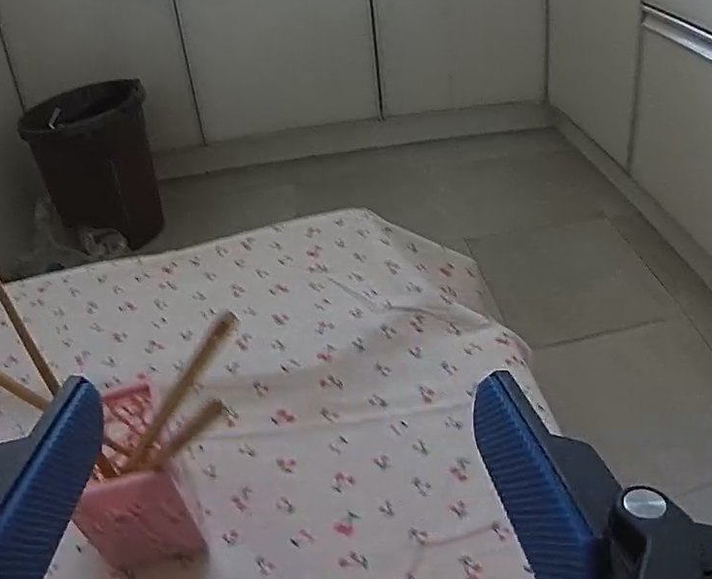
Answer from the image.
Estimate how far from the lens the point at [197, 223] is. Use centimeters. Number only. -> 119.8
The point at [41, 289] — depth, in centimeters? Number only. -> 59.9
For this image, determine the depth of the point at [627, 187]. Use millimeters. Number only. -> 1111
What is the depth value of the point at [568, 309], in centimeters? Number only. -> 91.1
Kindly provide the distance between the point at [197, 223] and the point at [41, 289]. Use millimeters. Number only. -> 616
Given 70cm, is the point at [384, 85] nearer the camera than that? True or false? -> False
